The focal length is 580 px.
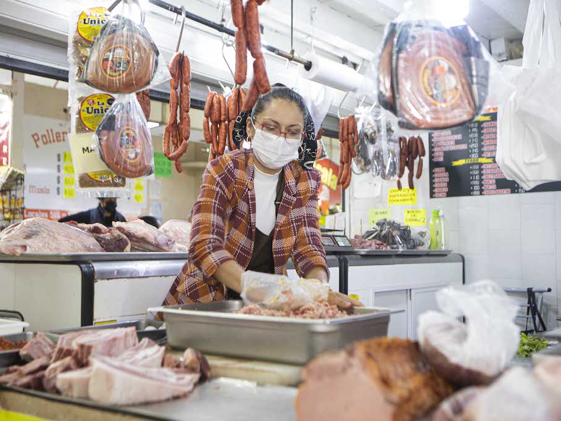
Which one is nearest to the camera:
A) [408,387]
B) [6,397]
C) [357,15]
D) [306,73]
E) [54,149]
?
[408,387]

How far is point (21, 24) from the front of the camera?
3.43 m

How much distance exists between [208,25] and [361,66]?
2757 millimetres

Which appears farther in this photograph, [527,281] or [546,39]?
[527,281]

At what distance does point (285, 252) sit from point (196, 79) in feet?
8.74

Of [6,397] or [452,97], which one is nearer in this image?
[6,397]

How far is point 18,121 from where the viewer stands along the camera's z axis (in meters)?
6.57

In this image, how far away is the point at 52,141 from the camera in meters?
6.99

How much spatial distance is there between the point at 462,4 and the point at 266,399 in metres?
2.20

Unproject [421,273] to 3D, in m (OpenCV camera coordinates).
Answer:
(1.25, 0.55, 5.15)

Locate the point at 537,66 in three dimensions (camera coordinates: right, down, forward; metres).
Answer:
(1.18, -0.66, 2.71)

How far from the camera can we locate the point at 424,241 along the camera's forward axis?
5.63 metres

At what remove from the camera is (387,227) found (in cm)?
547

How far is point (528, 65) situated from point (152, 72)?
1765 millimetres

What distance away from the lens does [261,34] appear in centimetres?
479

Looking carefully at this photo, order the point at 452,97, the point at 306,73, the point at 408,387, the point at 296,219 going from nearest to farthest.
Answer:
the point at 408,387 → the point at 452,97 → the point at 296,219 → the point at 306,73

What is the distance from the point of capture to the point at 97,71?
2.60 m

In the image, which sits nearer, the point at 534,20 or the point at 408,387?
the point at 408,387

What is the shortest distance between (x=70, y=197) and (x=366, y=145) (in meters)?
3.88

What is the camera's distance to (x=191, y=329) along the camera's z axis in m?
1.59

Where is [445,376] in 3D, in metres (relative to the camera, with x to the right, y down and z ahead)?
(0.30, 0.30, 1.06)

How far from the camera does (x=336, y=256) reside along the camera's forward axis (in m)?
4.26

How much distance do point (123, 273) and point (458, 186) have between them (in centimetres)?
395
